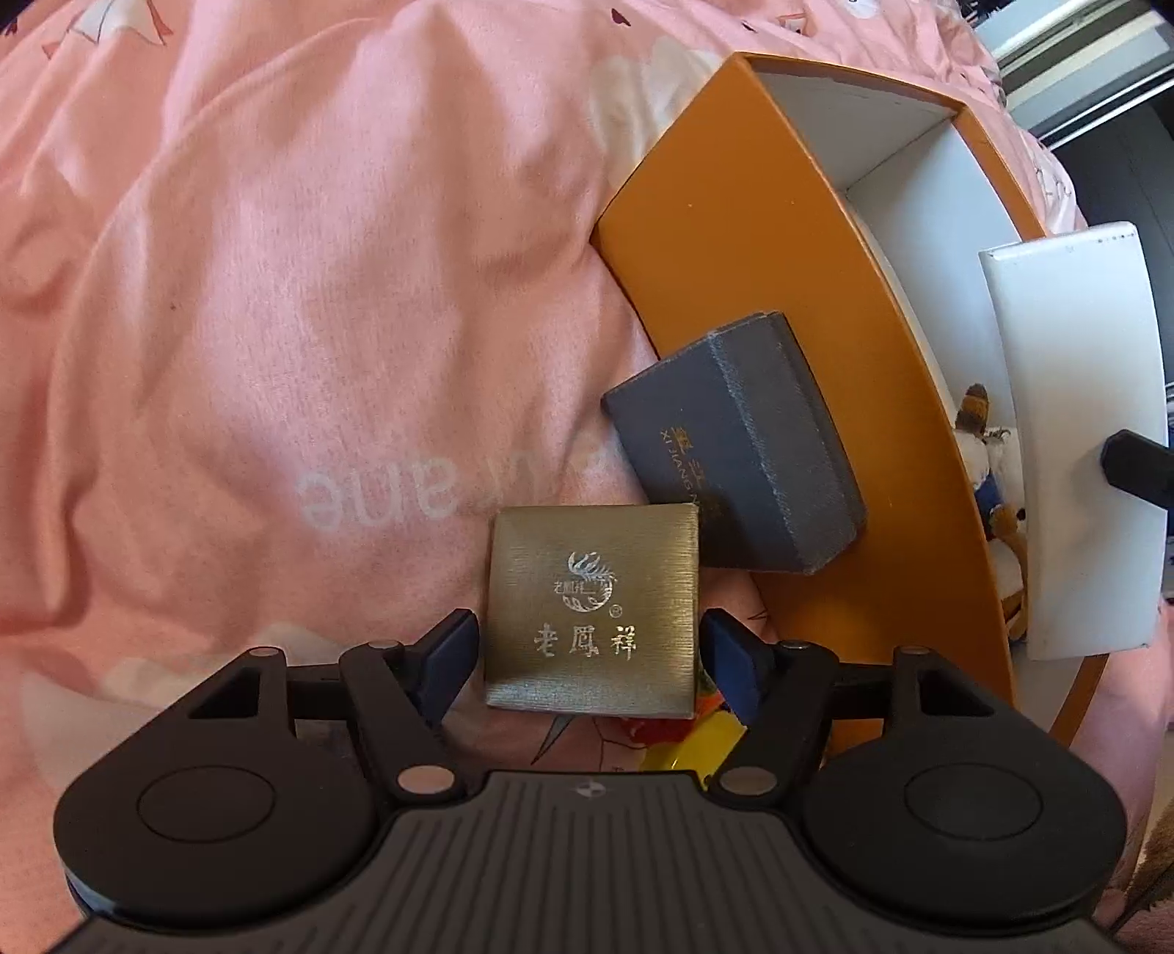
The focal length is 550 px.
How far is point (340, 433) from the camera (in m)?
0.139
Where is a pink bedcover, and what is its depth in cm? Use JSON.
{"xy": [293, 293], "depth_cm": 13.4}
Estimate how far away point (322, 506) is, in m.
0.134
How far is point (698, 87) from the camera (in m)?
0.223
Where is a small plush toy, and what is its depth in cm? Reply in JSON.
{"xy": [987, 470], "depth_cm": 22.6}
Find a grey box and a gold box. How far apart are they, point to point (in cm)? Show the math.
Grey box: pixel (742, 456), depth ≈ 14.8 cm
Gold box: pixel (593, 608), depth ≈ 13.6 cm
Offset across the image ≈ 5.7 cm
Depth offset = 14.8 - 13.6 = 1.2 cm
Total distance = sqrt(offset across the image^2 + depth offset^2) = sqrt(5.7^2 + 1.2^2) = 5.8 cm
